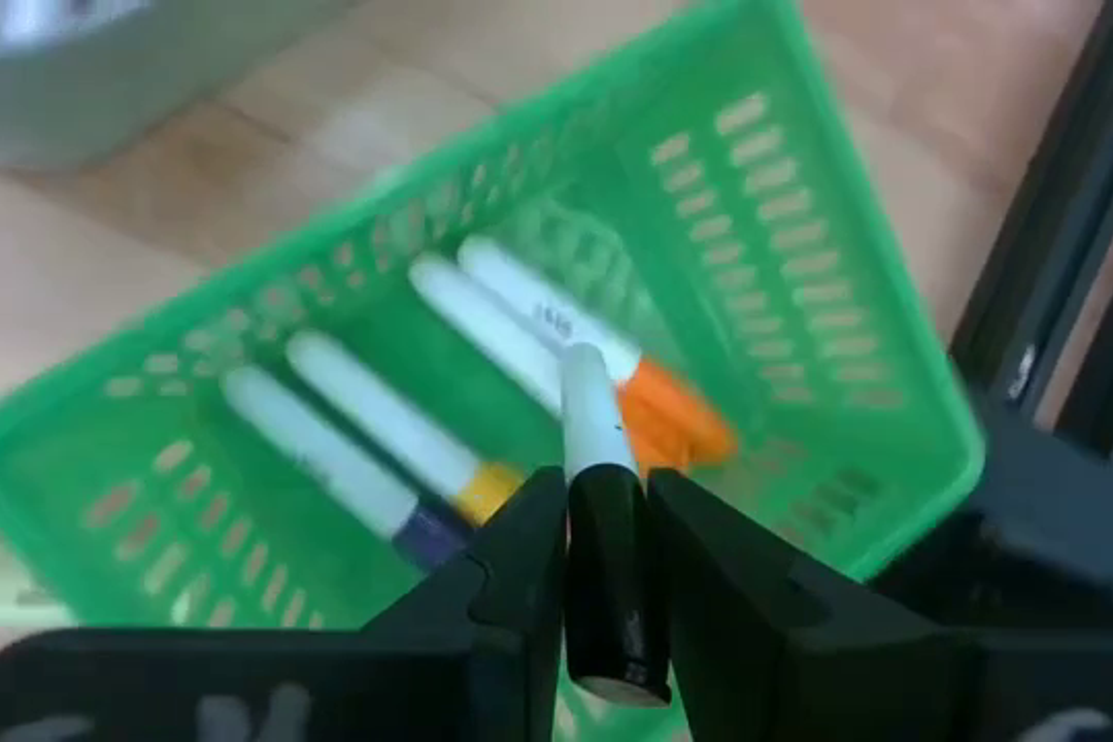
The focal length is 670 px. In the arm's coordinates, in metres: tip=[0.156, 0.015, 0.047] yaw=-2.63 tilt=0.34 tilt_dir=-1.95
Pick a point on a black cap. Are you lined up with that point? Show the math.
Black cap: at (598, 514)
Going straight down, the gripper lands at: (608, 487)
Gap right in the picture ≈ -0.006 m
Gap up in the picture ≈ 0.001 m
Picture right, in the arm's axes = (cos(yaw), sin(yaw)) = (cos(-2.63), sin(-2.63)) = (-0.872, -0.490)
Picture up, in the arm's axes = (-sin(yaw), cos(yaw)) = (0.490, -0.872)
Move = gap right * picture right + gap up * picture up = -0.006 * (-0.872, -0.490) + 0.001 * (0.490, -0.872) = (0.006, 0.002) m
New position = tip + move = (0.156, 0.015) + (0.006, 0.002) = (0.162, 0.017) m
Length of the move = sqrt(0.006^2 + 0.002^2) = 0.006 m
Lined up (within 0.02 m)? 0.006 < 0.02, so yes
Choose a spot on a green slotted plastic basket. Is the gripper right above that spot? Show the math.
Green slotted plastic basket: at (786, 246)
Going straight down, the gripper lands at: (608, 487)
Gap right in the picture ≈ 0.054 m
Gap up in the picture ≈ 0.041 m
Picture right, in the arm's axes = (cos(yaw), sin(yaw)) = (cos(-2.63), sin(-2.63)) = (-0.872, -0.490)
Picture up, in the arm's axes = (-sin(yaw), cos(yaw)) = (0.490, -0.872)
Move = gap right * picture right + gap up * picture up = 0.054 * (-0.872, -0.490) + 0.041 * (0.490, -0.872) = (-0.027, -0.062) m
New position = tip + move = (0.156, 0.015) + (-0.027, -0.062) = (0.129, -0.047) m
Length of the move = sqrt((-0.027)^2 + (-0.062)^2) = 0.068 m
Lined up (within 0.02 m)? 0.068 >= 0.02, so no
